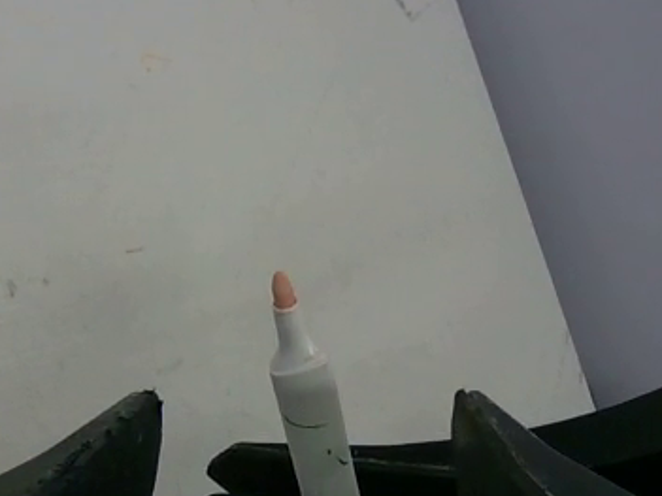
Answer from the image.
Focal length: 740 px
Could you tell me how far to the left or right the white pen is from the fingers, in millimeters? left: 3
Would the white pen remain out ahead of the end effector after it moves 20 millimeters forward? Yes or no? no
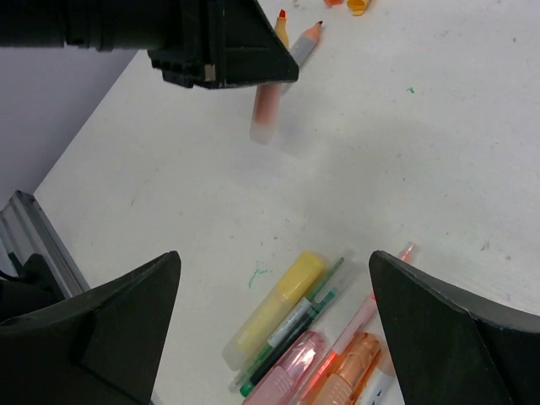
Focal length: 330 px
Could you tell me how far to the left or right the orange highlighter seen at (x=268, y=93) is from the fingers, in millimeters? left: 5
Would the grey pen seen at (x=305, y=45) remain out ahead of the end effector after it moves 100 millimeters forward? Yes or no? yes
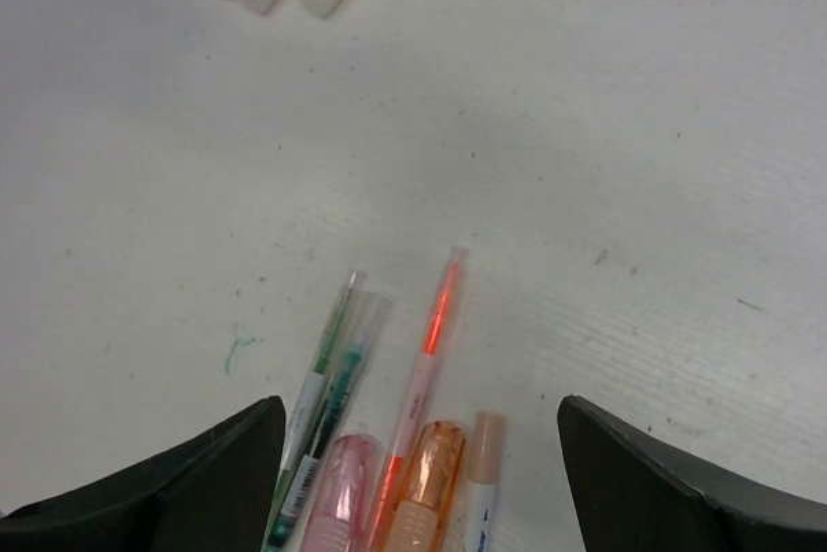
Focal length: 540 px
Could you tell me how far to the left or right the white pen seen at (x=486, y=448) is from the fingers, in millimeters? right: 28
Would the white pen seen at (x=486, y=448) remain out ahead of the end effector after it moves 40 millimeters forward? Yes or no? no
